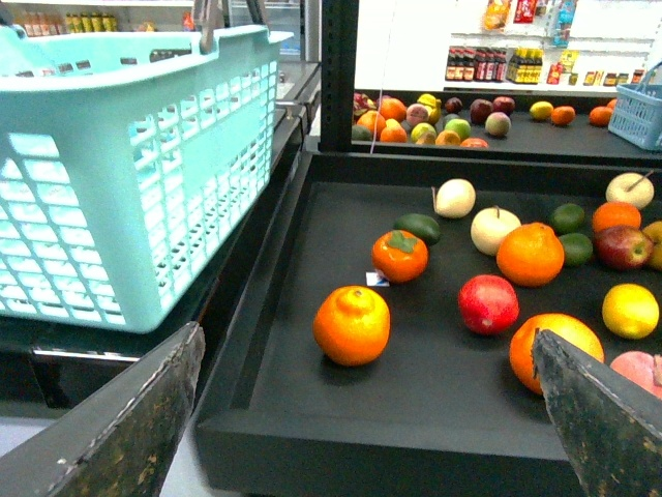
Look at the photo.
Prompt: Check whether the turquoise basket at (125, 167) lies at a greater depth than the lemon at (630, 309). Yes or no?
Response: No.

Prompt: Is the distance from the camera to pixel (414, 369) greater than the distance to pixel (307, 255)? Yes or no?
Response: No.

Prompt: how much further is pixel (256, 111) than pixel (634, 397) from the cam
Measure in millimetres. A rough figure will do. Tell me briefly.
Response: Compared with pixel (634, 397), pixel (256, 111) is farther from the lens by 390 mm.

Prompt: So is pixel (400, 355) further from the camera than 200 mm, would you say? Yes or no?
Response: Yes.

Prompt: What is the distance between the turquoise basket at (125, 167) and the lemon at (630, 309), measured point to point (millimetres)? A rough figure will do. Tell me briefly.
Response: The Euclidean distance from the turquoise basket at (125, 167) to the lemon at (630, 309) measures 629 mm.

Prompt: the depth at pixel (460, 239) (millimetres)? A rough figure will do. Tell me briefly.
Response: Pixel (460, 239) lies at roughly 806 mm from the camera.

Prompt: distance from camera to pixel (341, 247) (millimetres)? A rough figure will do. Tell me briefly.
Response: From where the picture was taken, pixel (341, 247) is about 762 mm away.

